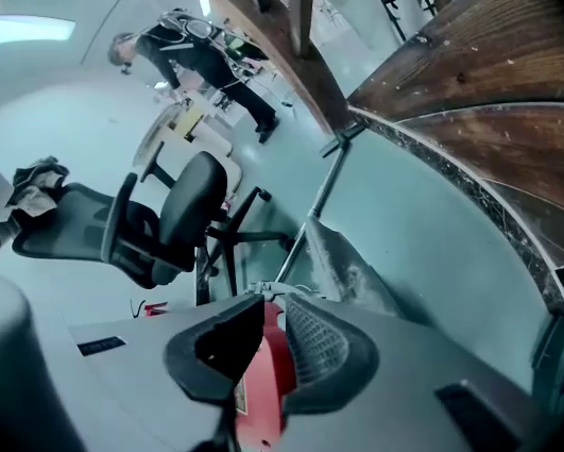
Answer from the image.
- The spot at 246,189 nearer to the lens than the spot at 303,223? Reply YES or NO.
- NO
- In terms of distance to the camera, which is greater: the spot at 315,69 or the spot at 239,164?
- the spot at 239,164
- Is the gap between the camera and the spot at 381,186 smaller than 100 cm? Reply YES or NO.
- YES
